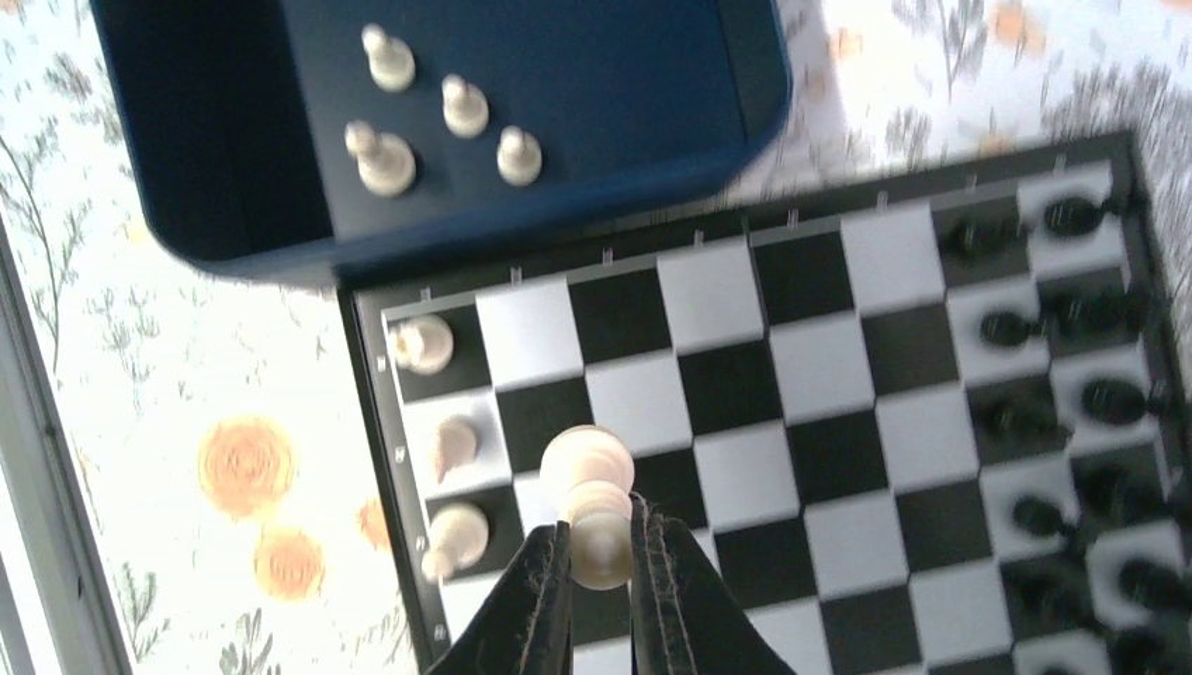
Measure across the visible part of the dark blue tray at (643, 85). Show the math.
True span ≈ 17.5 cm
Edges: (130, 142), (766, 142)
Apparent span = 766 − 130 = 636 px
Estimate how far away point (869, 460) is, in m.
0.21
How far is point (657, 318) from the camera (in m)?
0.21
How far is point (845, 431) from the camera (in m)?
0.21
